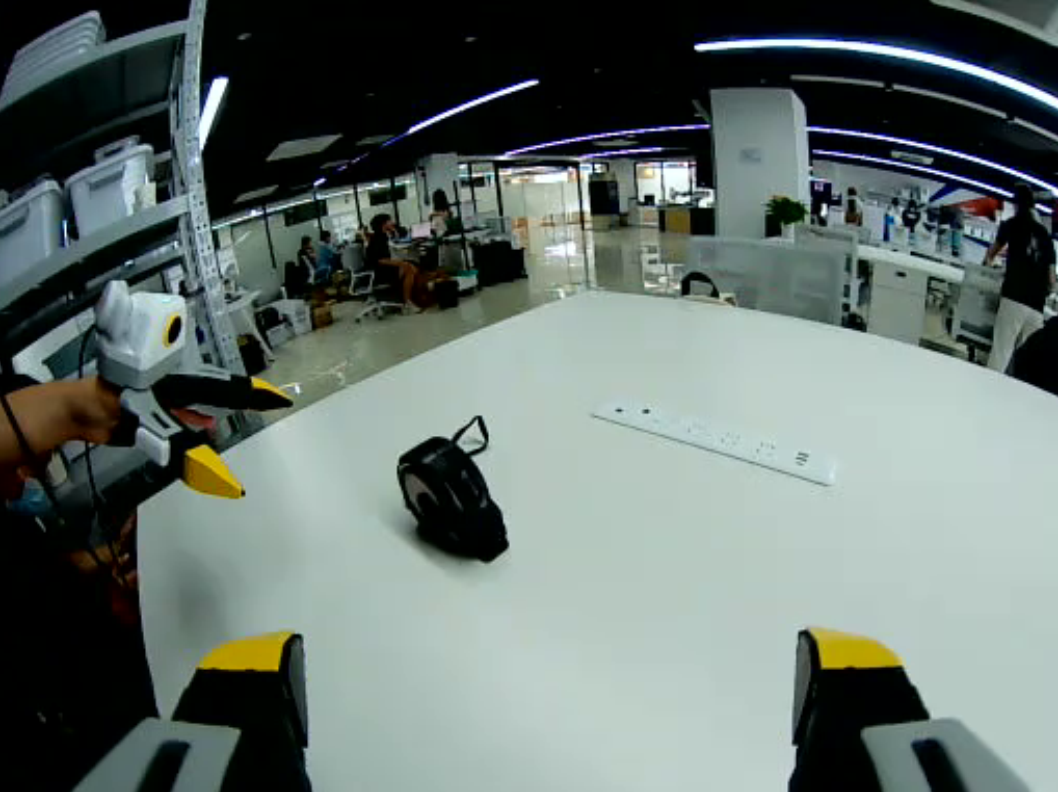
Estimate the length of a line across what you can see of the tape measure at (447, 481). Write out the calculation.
True size ≈ 9.9 cm
Opposite edges: (439, 438), (461, 554)
Apparent size = √((461 − 439)² + (554 − 438)²) = 118 px
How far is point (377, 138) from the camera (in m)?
4.594
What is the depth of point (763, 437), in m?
0.461
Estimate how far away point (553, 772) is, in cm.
18.9
